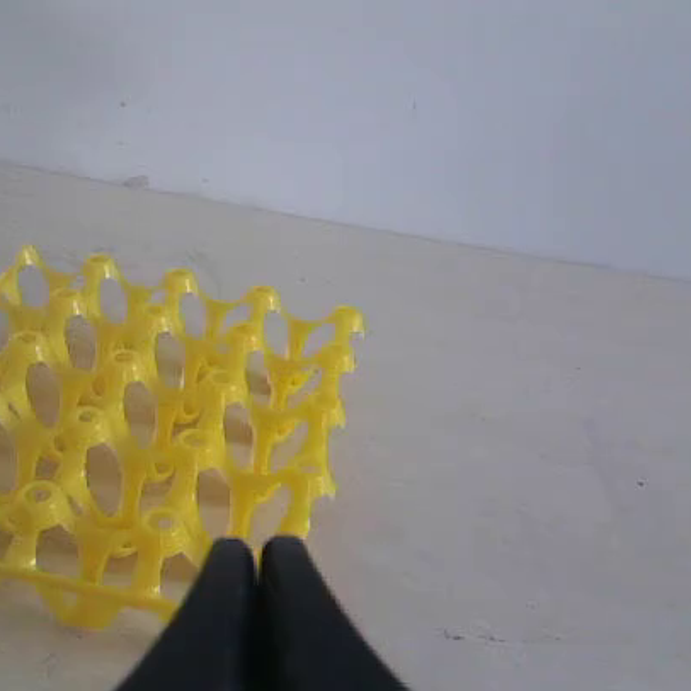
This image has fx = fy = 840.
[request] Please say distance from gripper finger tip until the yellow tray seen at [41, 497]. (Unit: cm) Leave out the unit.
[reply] 22.4
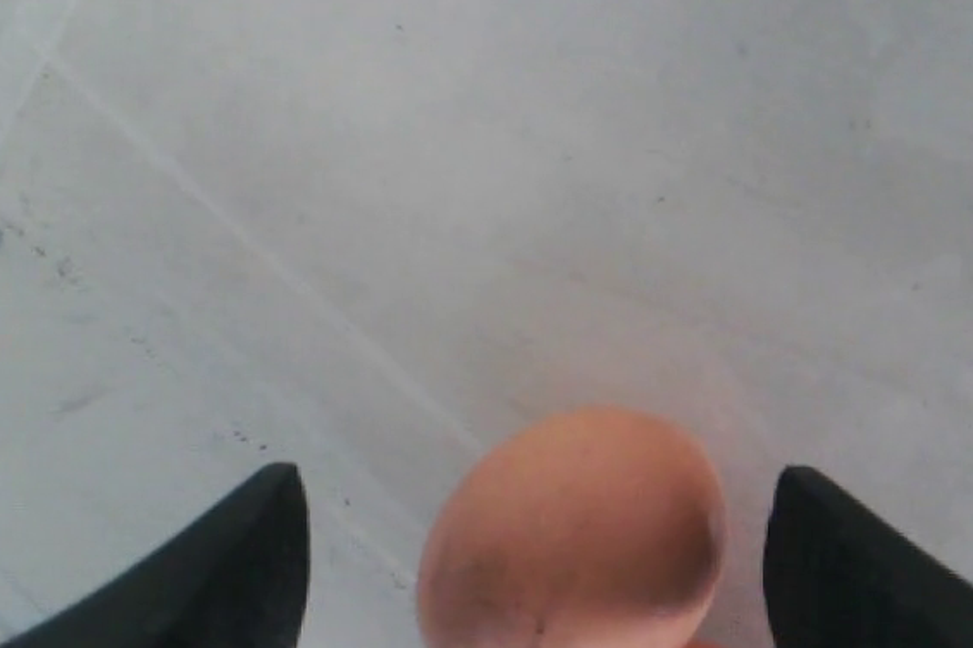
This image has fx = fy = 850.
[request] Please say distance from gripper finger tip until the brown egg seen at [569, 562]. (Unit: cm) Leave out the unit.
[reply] 0.6
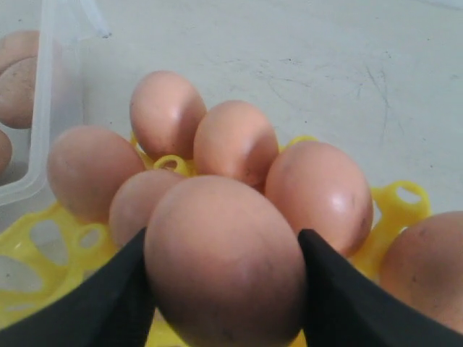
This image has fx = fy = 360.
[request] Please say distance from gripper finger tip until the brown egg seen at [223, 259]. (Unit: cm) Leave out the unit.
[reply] 4.1
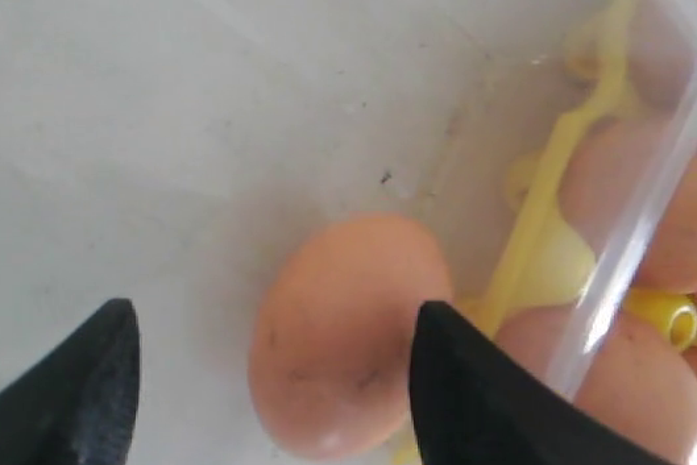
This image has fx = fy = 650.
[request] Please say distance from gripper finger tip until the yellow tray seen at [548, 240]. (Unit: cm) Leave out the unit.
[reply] 7.3
